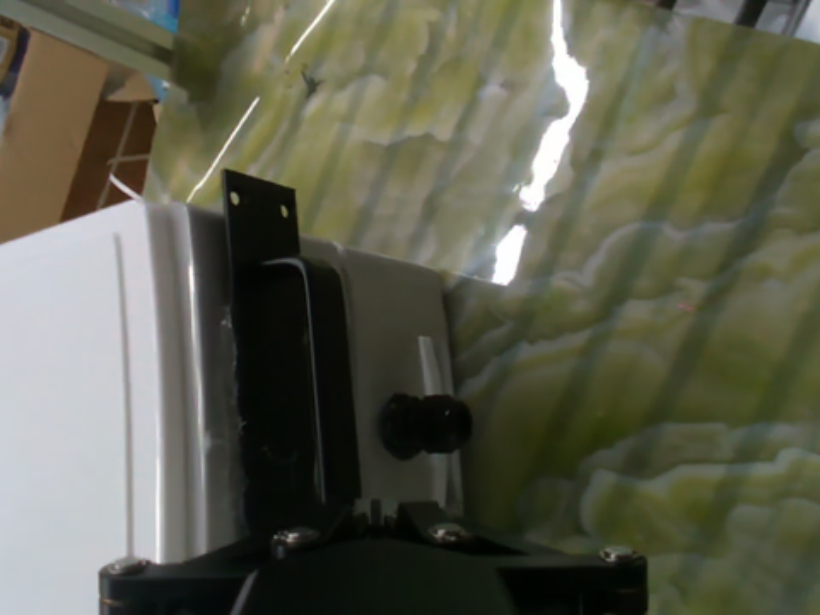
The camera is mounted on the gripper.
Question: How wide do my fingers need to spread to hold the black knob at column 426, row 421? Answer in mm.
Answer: Approx. 23mm

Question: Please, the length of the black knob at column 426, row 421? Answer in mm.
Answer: Approx. 39mm

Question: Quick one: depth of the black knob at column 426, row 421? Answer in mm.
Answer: Approx. 331mm

